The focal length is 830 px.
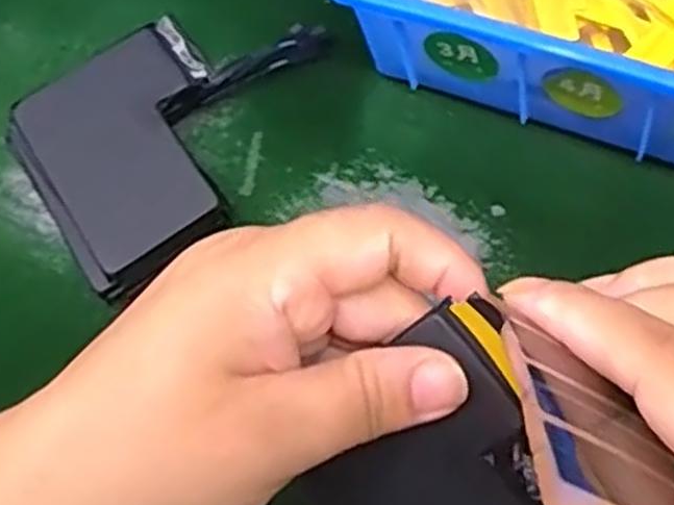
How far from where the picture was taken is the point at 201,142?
0.348 m

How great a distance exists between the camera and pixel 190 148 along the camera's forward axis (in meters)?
0.348

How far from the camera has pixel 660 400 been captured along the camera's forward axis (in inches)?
6.27

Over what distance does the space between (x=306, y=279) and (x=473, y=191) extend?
139 mm

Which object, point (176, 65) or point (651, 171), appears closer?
point (651, 171)

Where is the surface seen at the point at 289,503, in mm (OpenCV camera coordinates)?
(-14, 81, 288)

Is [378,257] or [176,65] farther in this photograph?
[176,65]

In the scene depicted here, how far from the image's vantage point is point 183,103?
1.109 ft

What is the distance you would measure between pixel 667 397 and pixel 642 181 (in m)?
0.159

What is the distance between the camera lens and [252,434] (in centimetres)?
19.1

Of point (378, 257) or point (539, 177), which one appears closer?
point (378, 257)

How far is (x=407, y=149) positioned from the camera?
33.0cm

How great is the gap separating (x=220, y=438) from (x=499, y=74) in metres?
0.168

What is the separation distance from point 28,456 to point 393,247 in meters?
0.091

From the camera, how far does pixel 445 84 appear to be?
31.8 centimetres

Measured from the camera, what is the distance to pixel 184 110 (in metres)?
0.344

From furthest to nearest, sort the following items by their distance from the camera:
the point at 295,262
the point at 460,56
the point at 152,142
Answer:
1. the point at 152,142
2. the point at 460,56
3. the point at 295,262

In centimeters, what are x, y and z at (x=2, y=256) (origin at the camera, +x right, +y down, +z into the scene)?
(-12.7, 0.0, 34.6)

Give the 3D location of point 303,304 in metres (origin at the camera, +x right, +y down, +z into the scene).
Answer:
(-0.007, 0.012, 0.199)

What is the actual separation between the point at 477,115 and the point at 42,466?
0.200 m

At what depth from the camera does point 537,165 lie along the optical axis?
31.2 cm

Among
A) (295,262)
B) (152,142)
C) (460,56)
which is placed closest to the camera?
(295,262)

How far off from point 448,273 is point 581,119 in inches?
4.68
